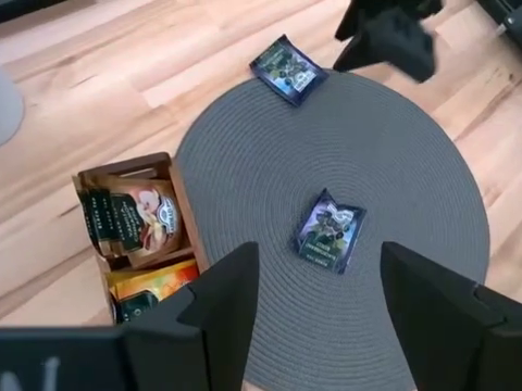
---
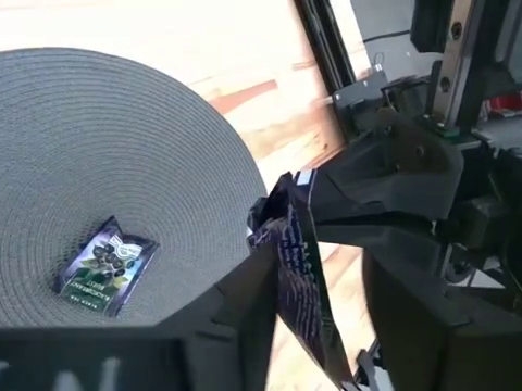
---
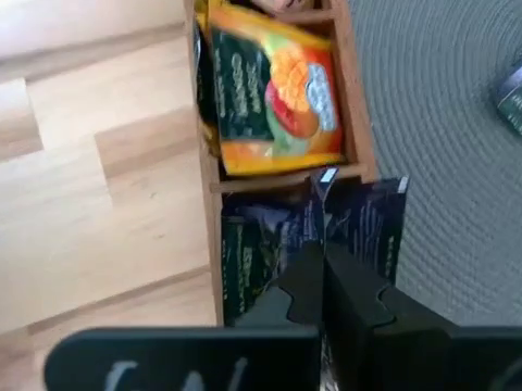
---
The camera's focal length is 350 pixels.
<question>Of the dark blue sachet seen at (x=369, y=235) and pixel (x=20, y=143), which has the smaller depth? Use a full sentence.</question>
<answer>In the depth comparison of the dark blue sachet seen at (x=369, y=235) and pixel (x=20, y=143), the closer one is the dark blue sachet seen at (x=369, y=235).</answer>
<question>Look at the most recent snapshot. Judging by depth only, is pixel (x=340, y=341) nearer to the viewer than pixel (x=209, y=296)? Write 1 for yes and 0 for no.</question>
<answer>1</answer>
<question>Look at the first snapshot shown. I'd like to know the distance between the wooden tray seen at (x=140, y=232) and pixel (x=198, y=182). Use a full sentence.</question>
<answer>In the real scene, the wooden tray seen at (x=140, y=232) and pixel (x=198, y=182) are separated by 99mm, point to point.</answer>
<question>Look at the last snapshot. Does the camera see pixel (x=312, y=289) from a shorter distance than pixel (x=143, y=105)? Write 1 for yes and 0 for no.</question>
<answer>1</answer>
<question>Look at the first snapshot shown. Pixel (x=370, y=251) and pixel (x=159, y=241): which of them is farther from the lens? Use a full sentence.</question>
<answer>Of the two, pixel (x=370, y=251) and pixel (x=159, y=241), the farther is pixel (x=370, y=251).</answer>
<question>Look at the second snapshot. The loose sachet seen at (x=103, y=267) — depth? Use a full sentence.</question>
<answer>The scene depth at the loose sachet seen at (x=103, y=267) is 315mm.</answer>
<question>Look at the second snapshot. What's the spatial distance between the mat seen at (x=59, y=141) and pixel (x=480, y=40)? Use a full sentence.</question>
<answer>The segment joining the mat seen at (x=59, y=141) and pixel (x=480, y=40) has a length of 318mm.</answer>
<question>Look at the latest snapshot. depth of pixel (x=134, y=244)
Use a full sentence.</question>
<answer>The z-distance from the camera to pixel (x=134, y=244) is 204mm.</answer>
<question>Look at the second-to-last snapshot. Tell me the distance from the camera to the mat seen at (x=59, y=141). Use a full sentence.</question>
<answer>The distance from the camera to the mat seen at (x=59, y=141) comes out to 316mm.</answer>
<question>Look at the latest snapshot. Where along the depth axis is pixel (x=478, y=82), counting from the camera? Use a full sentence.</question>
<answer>The estimated depth of pixel (x=478, y=82) from the camera is 212mm.</answer>
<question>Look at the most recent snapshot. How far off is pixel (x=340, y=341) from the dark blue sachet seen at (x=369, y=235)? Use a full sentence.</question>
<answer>distance from the dark blue sachet seen at (x=369, y=235) to pixel (x=340, y=341) is roughly 47mm</answer>
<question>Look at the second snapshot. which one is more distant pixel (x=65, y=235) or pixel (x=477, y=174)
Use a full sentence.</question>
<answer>Looking at pixel (x=65, y=235) and pixel (x=477, y=174), the one further back is pixel (x=65, y=235).</answer>
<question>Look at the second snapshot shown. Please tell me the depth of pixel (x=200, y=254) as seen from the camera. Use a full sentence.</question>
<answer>Seen from the camera, pixel (x=200, y=254) lies at a depth of 395mm.</answer>
